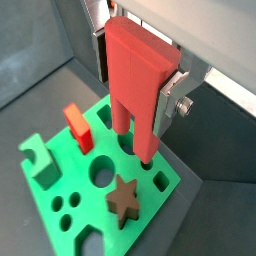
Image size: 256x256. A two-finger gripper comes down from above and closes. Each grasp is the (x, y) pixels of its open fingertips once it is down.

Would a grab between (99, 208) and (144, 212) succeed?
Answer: Yes

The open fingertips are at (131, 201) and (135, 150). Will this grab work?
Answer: No

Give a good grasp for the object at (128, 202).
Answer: [[100, 204], [143, 202]]

